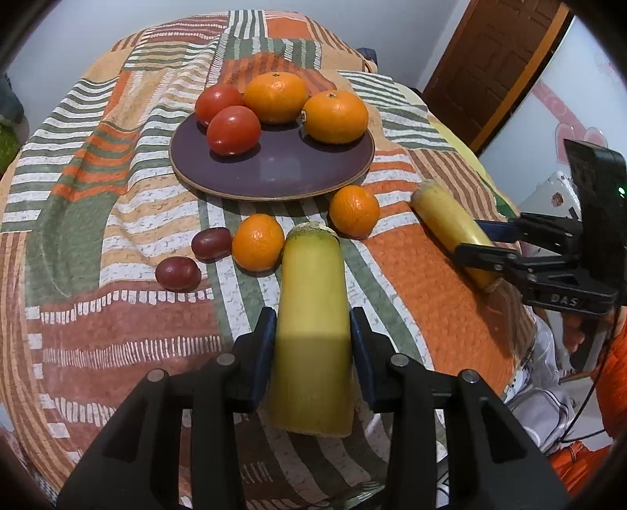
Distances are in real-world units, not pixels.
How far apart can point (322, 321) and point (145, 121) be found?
0.876 ft

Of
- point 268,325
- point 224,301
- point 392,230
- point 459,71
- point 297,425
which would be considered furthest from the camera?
point 459,71

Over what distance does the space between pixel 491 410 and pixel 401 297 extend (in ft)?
0.322

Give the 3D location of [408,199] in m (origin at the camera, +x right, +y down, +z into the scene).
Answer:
(0.086, -0.049, 0.204)

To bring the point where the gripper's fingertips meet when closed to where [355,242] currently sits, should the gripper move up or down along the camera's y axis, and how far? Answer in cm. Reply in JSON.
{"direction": "up", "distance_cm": 4.2}

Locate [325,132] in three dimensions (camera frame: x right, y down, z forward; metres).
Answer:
(0.010, -0.106, 0.193)

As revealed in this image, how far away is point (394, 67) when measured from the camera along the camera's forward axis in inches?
56.36

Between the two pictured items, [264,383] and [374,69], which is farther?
[374,69]

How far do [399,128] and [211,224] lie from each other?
0.270 meters

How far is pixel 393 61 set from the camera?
4.503ft

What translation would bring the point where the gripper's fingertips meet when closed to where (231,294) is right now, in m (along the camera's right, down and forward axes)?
(-0.049, -0.011, 0.004)

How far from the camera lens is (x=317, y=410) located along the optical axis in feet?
0.249

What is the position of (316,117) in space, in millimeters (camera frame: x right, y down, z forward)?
(2, -117, 186)

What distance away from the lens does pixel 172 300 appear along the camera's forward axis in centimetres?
12.2

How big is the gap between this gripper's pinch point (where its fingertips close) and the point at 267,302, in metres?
0.027

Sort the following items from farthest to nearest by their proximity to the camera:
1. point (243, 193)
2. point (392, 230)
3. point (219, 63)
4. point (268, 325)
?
point (219, 63) → point (392, 230) → point (243, 193) → point (268, 325)

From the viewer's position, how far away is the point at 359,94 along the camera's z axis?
295mm

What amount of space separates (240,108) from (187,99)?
0.424 feet

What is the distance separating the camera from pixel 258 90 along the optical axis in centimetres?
18.7

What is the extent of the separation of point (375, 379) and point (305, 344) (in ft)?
0.108

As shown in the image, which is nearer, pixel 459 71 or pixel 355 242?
pixel 355 242

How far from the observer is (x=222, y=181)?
0.536ft

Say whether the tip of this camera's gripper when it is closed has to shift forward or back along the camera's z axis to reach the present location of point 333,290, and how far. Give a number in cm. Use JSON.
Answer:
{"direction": "back", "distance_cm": 2.0}

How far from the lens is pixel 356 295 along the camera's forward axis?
14.3cm

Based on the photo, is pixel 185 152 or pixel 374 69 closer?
pixel 185 152

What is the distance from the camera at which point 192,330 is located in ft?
0.374

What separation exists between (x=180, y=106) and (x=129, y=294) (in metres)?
0.224
